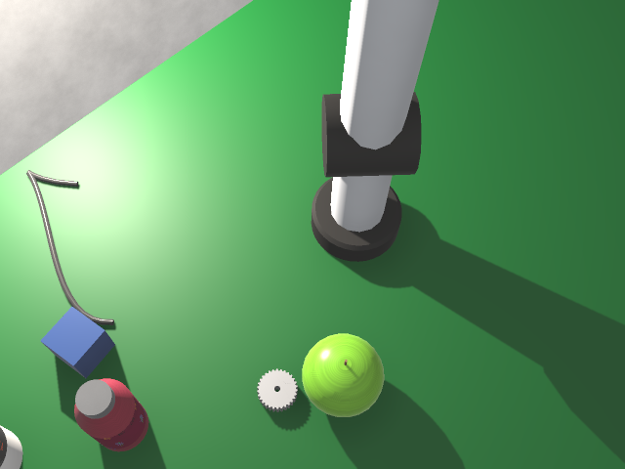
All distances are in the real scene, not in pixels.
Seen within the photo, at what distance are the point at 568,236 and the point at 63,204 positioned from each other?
573mm

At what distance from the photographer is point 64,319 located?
0.670 meters

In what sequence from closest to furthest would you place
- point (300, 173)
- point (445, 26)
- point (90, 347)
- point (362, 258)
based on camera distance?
1. point (90, 347)
2. point (362, 258)
3. point (300, 173)
4. point (445, 26)

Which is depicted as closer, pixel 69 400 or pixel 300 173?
pixel 69 400

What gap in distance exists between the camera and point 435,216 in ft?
2.566

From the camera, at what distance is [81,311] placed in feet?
2.343

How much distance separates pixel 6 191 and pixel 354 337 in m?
0.438

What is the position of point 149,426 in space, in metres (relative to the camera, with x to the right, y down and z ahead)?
(-0.158, 0.187, 0.667)

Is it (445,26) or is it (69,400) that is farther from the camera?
(445,26)

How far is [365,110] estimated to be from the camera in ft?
1.772

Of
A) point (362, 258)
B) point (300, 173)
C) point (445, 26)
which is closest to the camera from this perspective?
point (362, 258)

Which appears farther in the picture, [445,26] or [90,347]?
[445,26]

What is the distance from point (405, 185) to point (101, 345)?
0.379 metres

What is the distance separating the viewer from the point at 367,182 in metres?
0.642

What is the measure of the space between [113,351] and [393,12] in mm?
452

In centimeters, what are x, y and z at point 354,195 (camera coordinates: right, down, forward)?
(4.0, -3.8, 66.8)

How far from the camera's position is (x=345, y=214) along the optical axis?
27.86 inches

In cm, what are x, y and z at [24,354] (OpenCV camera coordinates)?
(-29.3, 12.2, 69.8)

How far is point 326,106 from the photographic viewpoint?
0.592 m

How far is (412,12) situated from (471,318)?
386mm

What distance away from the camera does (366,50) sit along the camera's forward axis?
1.564 feet

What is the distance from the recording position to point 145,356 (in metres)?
0.700

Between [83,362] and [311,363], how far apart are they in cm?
22.1
